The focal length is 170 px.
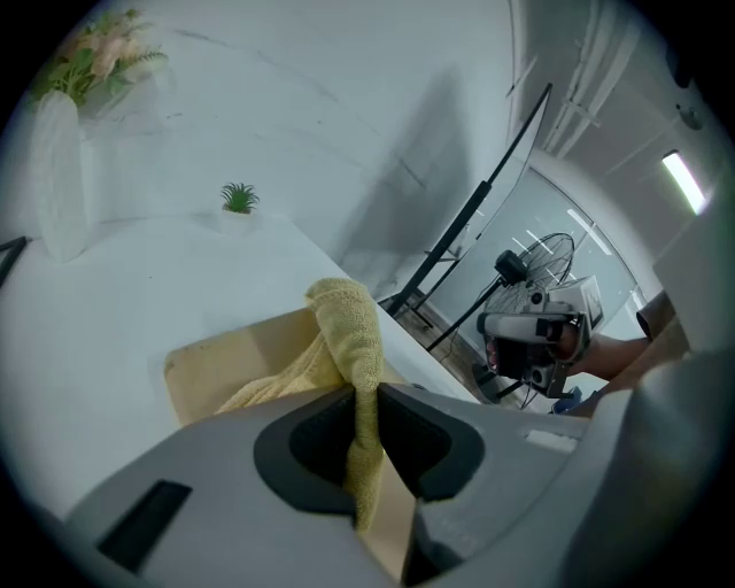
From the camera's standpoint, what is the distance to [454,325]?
1.289 meters

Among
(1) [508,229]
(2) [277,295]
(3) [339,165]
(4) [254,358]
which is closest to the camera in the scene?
(4) [254,358]

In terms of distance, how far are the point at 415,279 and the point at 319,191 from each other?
44.5 centimetres

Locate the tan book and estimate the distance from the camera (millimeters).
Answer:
[224,358], 92 millimeters

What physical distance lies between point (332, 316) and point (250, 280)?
0.175m

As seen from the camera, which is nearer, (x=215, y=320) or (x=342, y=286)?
(x=342, y=286)

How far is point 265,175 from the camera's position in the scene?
29.6 cm

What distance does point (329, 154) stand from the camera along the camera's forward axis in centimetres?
35.9

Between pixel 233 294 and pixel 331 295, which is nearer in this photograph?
pixel 331 295

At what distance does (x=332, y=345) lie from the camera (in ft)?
0.365

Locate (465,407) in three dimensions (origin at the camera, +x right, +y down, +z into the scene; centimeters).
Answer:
(4.5, 5.1, 6.4)

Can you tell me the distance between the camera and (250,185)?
0.945 feet

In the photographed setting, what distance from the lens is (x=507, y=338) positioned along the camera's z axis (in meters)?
0.153

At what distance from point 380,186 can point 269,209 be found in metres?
0.413

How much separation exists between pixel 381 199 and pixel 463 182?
962mm

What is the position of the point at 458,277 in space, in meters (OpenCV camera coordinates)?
(1.180, -0.222, 2.041)

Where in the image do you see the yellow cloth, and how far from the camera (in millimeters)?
(354, 333), 110 millimeters

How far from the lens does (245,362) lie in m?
0.098

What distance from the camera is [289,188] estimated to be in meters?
0.361
